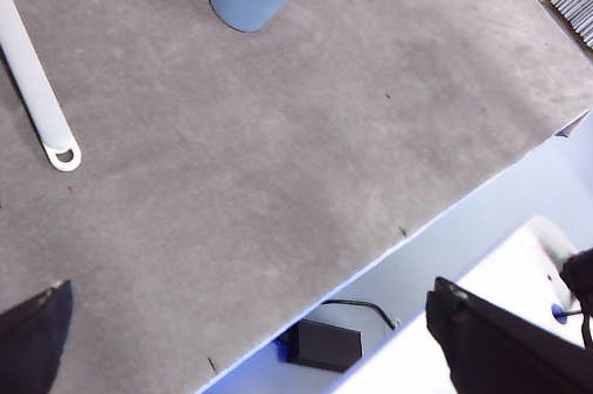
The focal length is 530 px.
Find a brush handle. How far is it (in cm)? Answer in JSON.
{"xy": [37, 93], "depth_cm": 34.2}
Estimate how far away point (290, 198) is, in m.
0.423
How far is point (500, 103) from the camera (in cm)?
66.4
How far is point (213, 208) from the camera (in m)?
0.384
